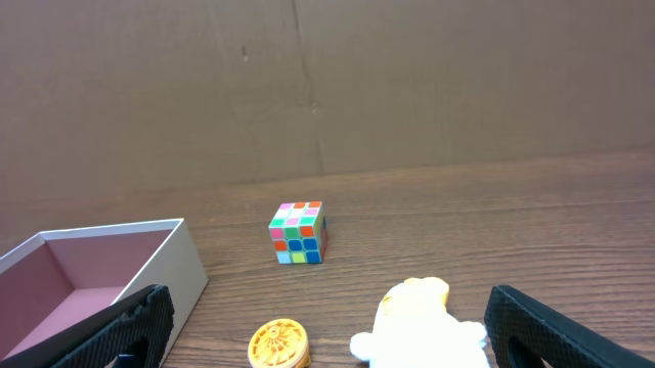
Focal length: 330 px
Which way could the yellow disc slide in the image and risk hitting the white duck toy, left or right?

right

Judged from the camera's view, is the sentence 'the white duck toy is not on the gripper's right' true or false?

false

